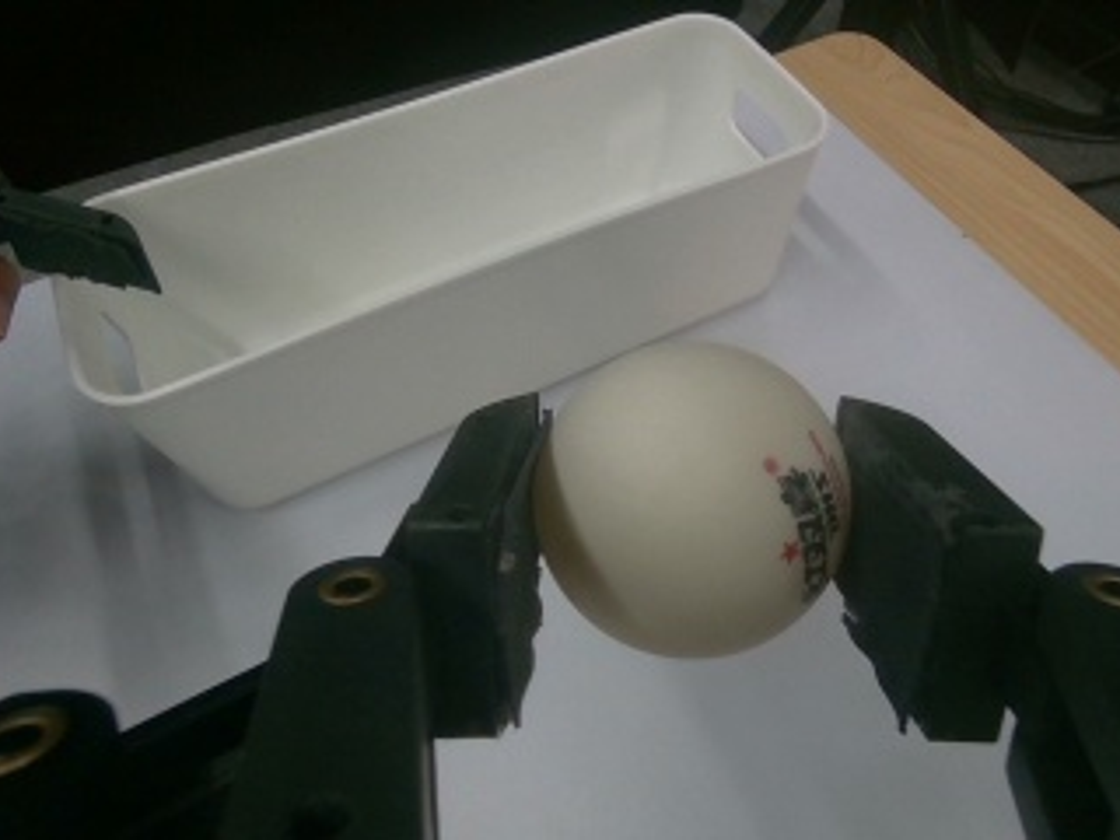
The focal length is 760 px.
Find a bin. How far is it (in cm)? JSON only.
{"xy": [449, 246], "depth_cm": 36.0}
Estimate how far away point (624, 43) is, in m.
0.323
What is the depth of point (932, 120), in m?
0.471
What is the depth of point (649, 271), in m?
0.299
